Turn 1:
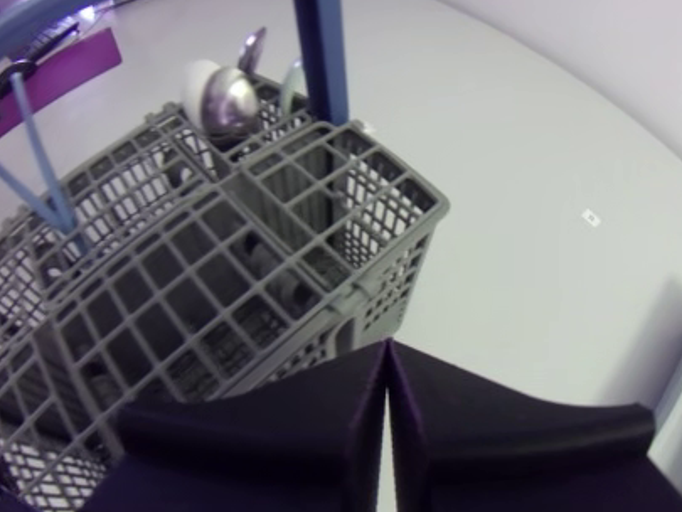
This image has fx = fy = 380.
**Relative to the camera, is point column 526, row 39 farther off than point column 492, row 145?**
yes

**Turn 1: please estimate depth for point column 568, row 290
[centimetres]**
25.8 centimeters

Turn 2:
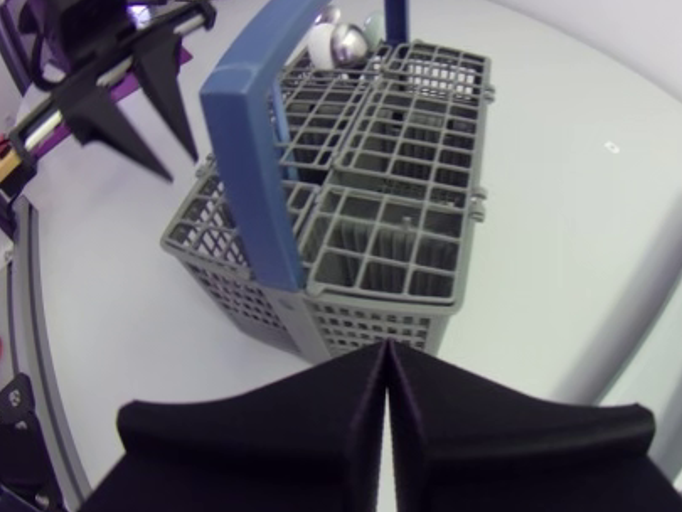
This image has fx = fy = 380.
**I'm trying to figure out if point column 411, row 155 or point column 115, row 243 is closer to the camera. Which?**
point column 411, row 155

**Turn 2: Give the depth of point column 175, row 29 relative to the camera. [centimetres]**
21.0 centimeters

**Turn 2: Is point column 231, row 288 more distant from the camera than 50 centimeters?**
no

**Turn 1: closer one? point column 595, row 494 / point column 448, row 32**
point column 595, row 494

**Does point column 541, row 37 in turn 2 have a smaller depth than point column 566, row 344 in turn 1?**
no

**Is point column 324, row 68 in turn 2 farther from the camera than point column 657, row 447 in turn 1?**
yes

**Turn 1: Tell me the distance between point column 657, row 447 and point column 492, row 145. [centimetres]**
30.6 centimeters

